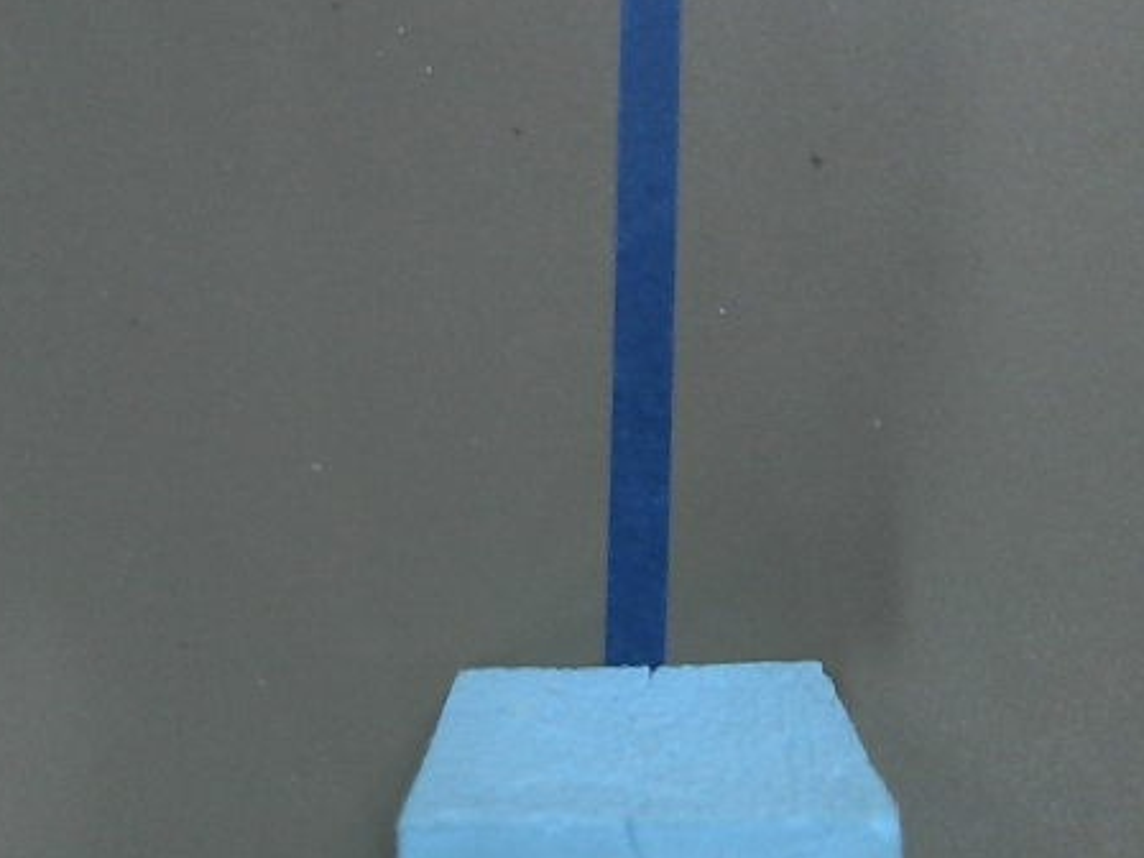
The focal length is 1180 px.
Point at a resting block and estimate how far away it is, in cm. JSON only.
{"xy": [688, 795], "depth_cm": 13.6}
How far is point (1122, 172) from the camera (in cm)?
19.2
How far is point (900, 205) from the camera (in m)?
0.193
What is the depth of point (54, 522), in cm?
19.6
